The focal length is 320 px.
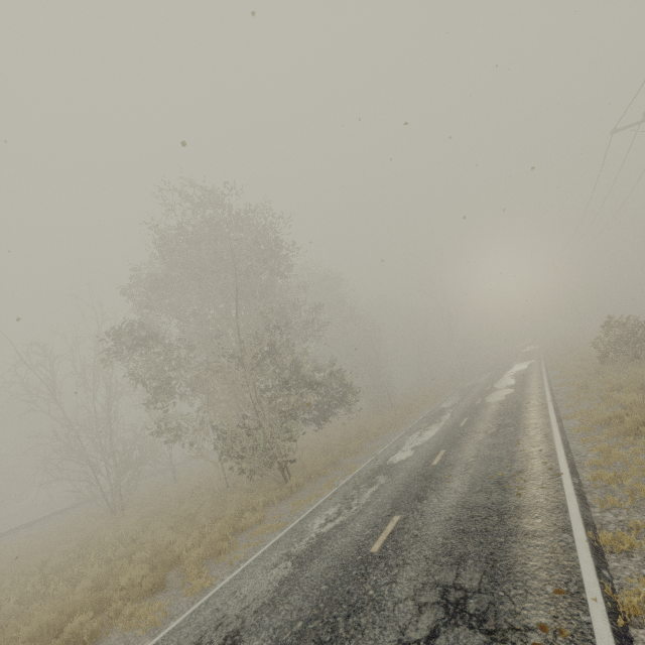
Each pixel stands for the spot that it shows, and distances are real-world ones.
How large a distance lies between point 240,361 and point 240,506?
600 centimetres

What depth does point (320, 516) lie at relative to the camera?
9633mm

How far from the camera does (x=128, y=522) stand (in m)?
16.0

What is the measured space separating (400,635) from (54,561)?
50.8ft

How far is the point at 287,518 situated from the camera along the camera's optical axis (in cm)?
1096

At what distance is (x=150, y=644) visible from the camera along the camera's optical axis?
614 cm

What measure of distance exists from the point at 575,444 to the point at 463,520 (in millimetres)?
5246

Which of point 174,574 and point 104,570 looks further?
point 104,570

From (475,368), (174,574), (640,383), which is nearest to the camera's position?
(174,574)

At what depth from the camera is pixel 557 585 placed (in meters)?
4.57

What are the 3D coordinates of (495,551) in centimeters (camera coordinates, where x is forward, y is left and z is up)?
(561, -300, -399)

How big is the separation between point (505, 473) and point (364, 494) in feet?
13.7

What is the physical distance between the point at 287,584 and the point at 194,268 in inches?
602

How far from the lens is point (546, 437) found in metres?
10.4

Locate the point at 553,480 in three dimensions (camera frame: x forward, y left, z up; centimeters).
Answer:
(757, -543, -370)

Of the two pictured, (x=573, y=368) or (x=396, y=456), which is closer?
(x=396, y=456)

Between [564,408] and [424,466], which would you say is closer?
[424,466]

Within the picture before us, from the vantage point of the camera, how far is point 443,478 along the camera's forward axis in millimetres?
9445

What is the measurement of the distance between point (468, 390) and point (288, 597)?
23.6 m

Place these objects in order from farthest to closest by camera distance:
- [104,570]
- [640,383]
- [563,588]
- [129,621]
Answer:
[640,383] → [104,570] → [129,621] → [563,588]

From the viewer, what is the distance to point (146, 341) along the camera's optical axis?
15.0m
